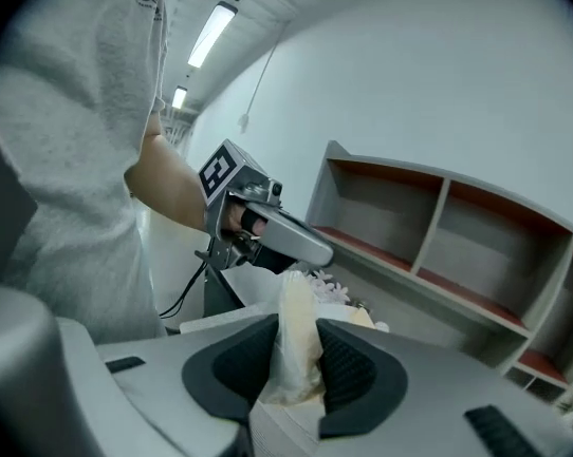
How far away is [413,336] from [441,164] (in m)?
0.488

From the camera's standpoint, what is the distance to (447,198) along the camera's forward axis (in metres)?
0.285

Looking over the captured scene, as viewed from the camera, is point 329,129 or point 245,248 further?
point 329,129

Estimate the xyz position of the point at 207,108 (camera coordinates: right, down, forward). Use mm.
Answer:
(-1528, -2269, 2477)

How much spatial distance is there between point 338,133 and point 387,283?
552 mm

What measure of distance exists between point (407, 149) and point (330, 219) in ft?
1.071

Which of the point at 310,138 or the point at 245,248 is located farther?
the point at 310,138

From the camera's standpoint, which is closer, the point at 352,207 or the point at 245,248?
the point at 245,248

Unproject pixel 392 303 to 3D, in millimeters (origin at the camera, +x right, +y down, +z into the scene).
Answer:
(304, 219, 378)

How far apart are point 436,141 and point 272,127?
826 millimetres

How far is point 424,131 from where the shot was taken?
0.321 metres

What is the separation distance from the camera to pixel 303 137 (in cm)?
66.9

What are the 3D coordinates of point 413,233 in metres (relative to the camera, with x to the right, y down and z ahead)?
(0.336, 0.013, 0.348)

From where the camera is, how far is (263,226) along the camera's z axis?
0.162 m

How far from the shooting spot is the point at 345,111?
1.686 feet

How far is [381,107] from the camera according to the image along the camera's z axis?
410 mm

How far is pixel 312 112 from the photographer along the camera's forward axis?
634mm

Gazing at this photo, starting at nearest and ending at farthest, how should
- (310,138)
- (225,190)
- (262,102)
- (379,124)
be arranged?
(225,190), (379,124), (310,138), (262,102)

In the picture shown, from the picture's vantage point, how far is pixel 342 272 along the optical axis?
0.502 metres

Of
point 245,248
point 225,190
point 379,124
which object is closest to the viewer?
point 225,190

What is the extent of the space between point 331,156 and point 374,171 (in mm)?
125

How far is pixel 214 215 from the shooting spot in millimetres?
172

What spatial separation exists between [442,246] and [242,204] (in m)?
0.460
